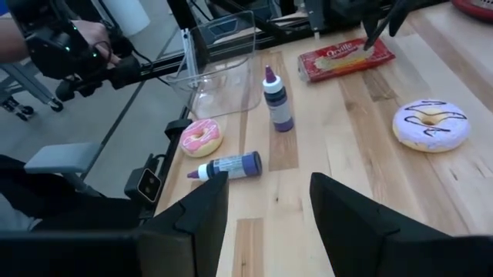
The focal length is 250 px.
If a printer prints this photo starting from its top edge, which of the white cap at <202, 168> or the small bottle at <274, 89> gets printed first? the small bottle
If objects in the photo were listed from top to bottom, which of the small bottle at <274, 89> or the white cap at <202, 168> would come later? the white cap
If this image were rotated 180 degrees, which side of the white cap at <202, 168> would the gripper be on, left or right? left
